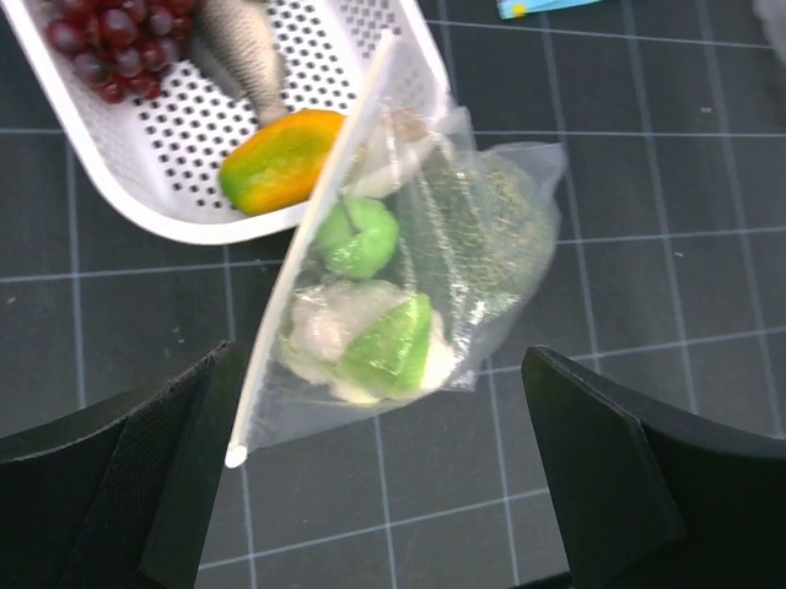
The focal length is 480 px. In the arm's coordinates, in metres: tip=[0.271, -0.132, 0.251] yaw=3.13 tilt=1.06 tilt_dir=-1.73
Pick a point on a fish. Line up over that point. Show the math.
Fish: pixel (233, 48)
Spot straight below the gripper: (323, 367)
Gap right in the image ≈ -0.067 m
Gap up in the image ≈ 0.238 m
Image right, in the arm's axes = (cos(yaw), sin(yaw)) = (cos(3.13), sin(3.13)) = (-1.000, 0.012)
Image up, in the arm's axes = (-sin(yaw), cos(yaw)) = (-0.012, -1.000)
Move = gap right * image right + gap up * image up = -0.067 * (-1.000, 0.012) + 0.238 * (-0.012, -1.000) = (0.064, -0.239) m
Goal = tip + move = (0.271, -0.132) + (0.064, -0.239) = (0.335, -0.371) m
Length of the move = sqrt(0.064^2 + (-0.239)^2) = 0.247 m
Lined up already (within 0.02 m)? 0.247 >= 0.02, so no
